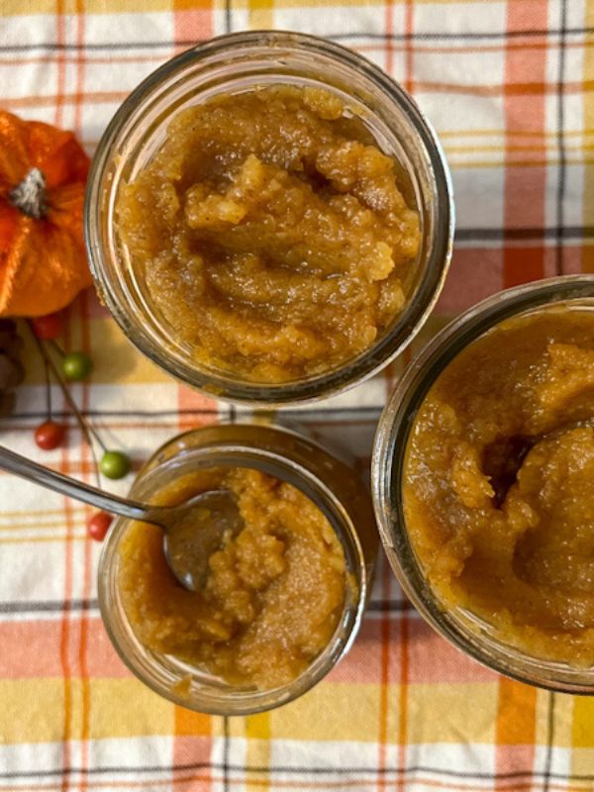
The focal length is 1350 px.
Query: Determine whether the pumpkin spice applesauce at [270, 234] is narrower than 10 centimeters.
Result: yes
Query: What's the minimum gripper opening that fits around the jar rim at [408, 313]? Report lengths in centimetres. Tell me briefly.
Result: Approximately 8.6 centimeters.
Query: Let me check the distance from the artificial berry sprig at [54, 430] to the glass mason jar at [245, 76]. Report lengths in centimetres. Tell me briefly.
Result: approx 12.0 centimeters
Query: Which is at a greater distance from the camera, the jar rim at [408, 313] or the artificial berry sprig? Tell me briefly.
Result: The artificial berry sprig is farther.
Query: The pumpkin stem at [31, 195] — how wide is it in reality? Report lengths in centimetres. Tell me briefly.
Result: It's about 1.0 centimeters across.
Query: Give the true size of the artificial berry sprig along its longest axis. Report lengths in centimetres. Tell me briefly.
Result: Best guess, 6.5 centimeters.
Query: Would you mind estimating how wide the glass mason jar at [245, 76] is? Report lengths in centimetres. Tell me briefly.
Result: Approximately 8.6 centimeters.
